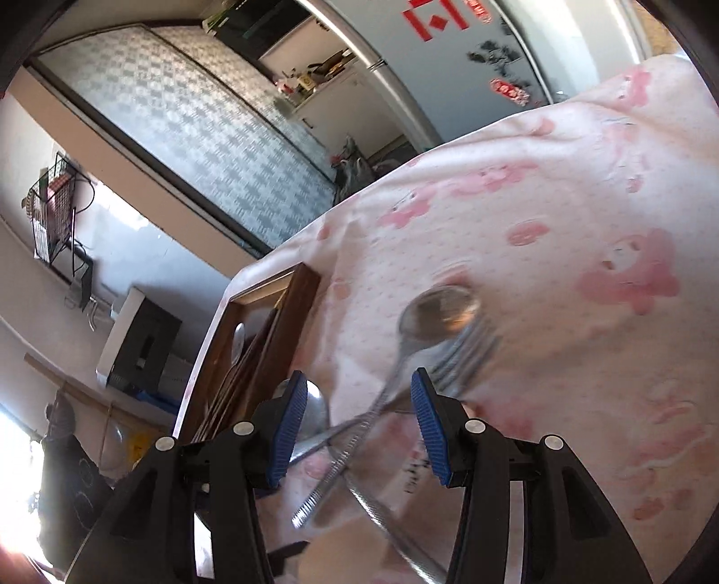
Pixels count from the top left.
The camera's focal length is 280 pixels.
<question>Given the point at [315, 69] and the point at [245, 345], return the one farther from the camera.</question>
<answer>The point at [315, 69].</answer>
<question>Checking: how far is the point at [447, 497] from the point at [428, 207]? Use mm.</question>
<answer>218 mm.</answer>
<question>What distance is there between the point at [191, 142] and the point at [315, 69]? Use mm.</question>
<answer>1247 mm.</answer>
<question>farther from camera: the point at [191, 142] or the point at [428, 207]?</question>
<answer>The point at [191, 142].</answer>
